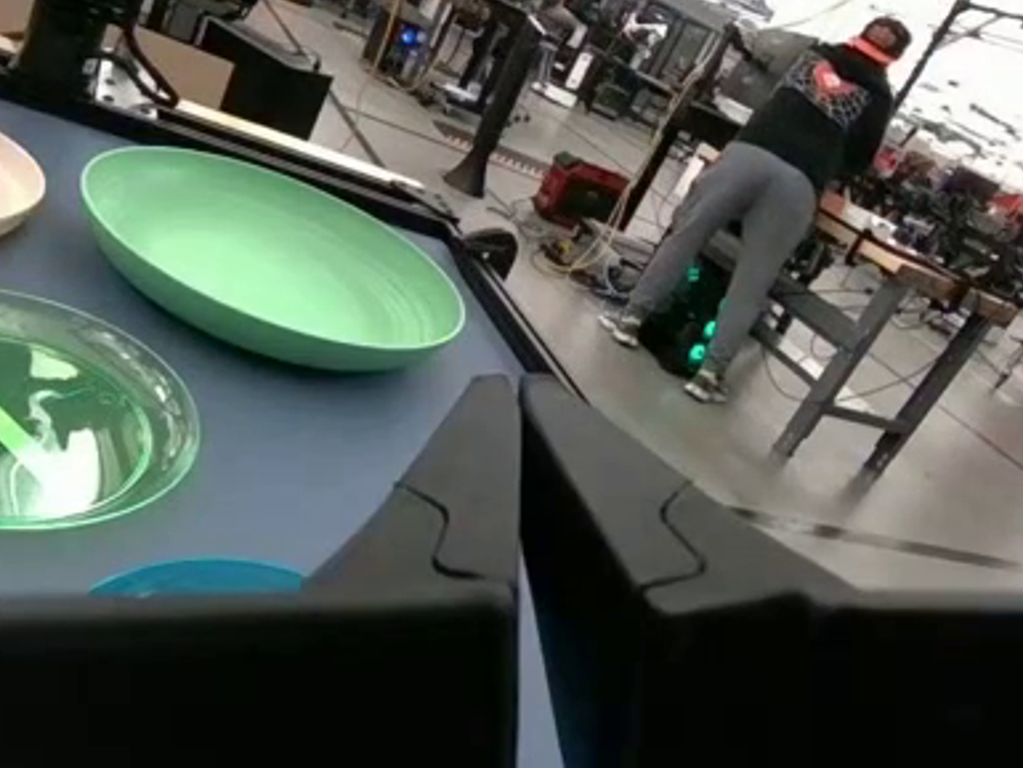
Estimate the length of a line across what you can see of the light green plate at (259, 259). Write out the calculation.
Physical size ≈ 24.0 cm
Edges: (83, 190), (450, 337)
Size in the image = √((450 − 83)² + (337 − 190)²) = 395 px
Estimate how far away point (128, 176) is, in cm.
56.8
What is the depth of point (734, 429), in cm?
327.6
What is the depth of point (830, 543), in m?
2.681
